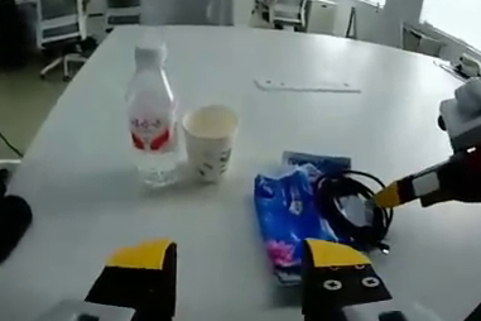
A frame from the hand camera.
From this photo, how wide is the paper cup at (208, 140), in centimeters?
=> I'd say 5.3 centimeters.
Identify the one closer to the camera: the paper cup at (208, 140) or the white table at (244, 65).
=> The paper cup is closer.
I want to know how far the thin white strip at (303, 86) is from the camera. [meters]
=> Roughly 0.622 meters from the viewpoint.
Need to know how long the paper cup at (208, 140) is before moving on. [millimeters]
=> Looks like 97 millimeters.
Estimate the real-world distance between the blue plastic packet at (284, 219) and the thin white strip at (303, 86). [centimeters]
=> Around 41.1 centimeters.
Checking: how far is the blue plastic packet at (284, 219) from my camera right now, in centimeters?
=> The camera is 27.7 centimeters from the blue plastic packet at (284, 219).
